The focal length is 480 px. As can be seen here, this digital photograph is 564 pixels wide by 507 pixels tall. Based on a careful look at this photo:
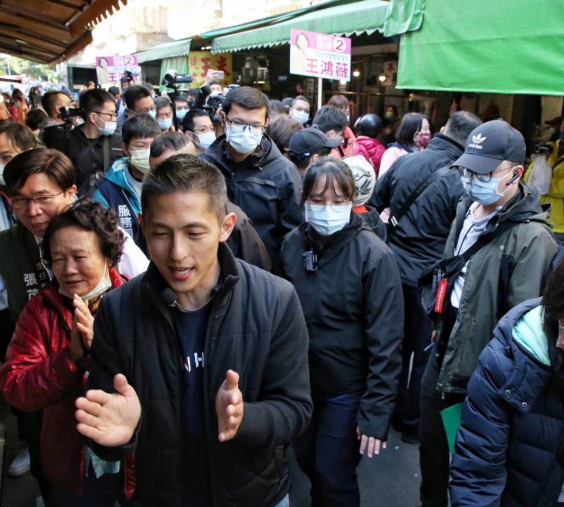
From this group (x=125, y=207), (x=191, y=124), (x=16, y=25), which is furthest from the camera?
(x=16, y=25)

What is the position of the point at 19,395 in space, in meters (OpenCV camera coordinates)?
(-0.96, 0.52, 1.78)

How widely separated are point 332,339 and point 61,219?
1.34 metres

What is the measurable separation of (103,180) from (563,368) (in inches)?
112

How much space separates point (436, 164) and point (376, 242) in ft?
4.48

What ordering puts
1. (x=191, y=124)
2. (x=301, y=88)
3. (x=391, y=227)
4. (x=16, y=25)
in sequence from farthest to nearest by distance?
1. (x=301, y=88)
2. (x=16, y=25)
3. (x=191, y=124)
4. (x=391, y=227)

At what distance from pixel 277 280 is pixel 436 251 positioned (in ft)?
7.00

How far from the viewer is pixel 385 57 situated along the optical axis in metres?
9.93

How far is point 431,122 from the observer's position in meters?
8.47

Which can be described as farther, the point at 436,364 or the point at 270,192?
the point at 270,192

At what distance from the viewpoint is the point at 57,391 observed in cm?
177

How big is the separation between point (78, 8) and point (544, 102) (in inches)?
245

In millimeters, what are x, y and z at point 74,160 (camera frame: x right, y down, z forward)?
(-2006, -896, 4684)

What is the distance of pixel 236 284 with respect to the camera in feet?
5.02

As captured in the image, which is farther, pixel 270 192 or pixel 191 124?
pixel 191 124

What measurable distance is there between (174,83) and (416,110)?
4626 millimetres

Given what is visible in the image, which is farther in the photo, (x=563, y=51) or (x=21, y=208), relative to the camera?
(x=563, y=51)

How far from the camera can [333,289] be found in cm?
234

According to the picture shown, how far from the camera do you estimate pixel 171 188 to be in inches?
57.7

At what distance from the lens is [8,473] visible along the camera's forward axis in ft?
10.4

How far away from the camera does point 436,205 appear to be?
3.37 metres

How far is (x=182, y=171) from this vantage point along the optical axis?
1506mm

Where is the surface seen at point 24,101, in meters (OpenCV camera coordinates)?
(-7.60, -4.50, 14.34)
